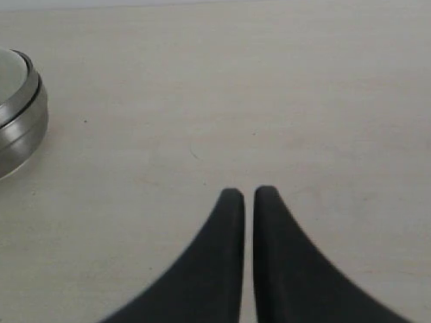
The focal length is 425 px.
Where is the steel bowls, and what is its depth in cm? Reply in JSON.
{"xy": [10, 135], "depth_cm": 35.8}
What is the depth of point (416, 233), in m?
0.306
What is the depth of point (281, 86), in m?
0.469
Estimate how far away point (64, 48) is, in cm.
59.1
